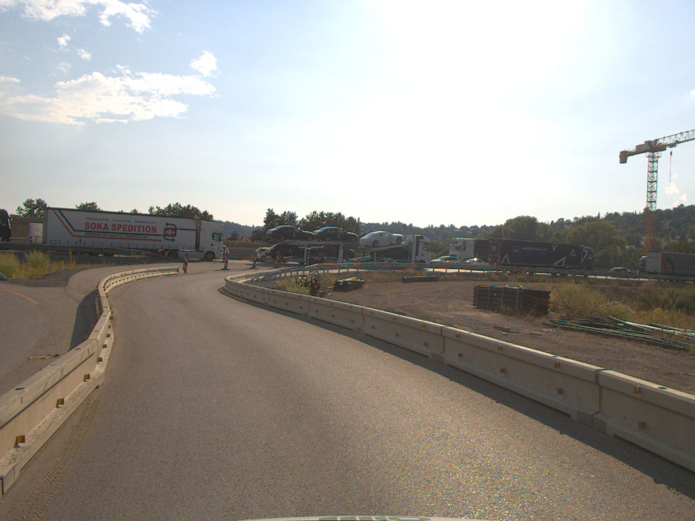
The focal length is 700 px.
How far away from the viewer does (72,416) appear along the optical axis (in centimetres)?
648

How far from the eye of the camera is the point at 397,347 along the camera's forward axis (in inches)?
467

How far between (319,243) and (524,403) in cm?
6791

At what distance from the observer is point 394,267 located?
231 feet

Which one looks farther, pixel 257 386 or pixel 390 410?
pixel 257 386

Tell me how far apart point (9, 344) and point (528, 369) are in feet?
28.4

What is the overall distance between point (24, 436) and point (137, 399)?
94.1 inches

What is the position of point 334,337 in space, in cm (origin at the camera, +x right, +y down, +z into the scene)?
(-24, 140, 1338)

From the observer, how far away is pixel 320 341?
1264 cm

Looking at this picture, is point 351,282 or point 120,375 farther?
point 351,282

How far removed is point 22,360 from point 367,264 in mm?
69976

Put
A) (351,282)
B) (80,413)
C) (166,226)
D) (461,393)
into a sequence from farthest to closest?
(166,226)
(351,282)
(461,393)
(80,413)

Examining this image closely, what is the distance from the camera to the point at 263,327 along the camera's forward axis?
1509cm

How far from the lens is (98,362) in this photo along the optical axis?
883 cm

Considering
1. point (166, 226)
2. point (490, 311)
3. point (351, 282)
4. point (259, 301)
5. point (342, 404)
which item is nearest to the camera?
point (342, 404)

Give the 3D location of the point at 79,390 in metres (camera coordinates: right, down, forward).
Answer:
(-2.77, 1.28, 7.22)

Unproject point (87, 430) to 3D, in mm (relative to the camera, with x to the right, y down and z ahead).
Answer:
(-2309, 1442, 6198)

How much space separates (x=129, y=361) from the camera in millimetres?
10175

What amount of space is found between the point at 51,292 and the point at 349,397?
2007cm

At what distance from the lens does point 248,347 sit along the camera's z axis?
38.5ft

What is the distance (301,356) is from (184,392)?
3.04 metres

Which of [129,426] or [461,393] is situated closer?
[129,426]

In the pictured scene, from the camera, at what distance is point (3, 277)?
30860mm
